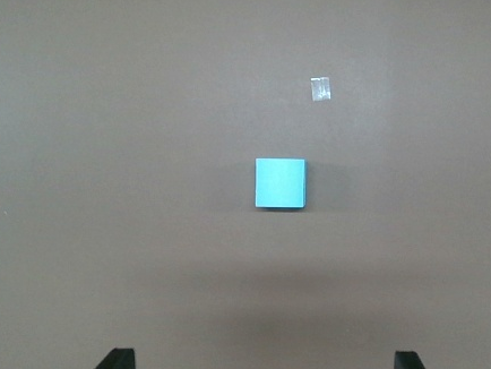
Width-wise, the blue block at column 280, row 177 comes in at 5.9 centimetres.
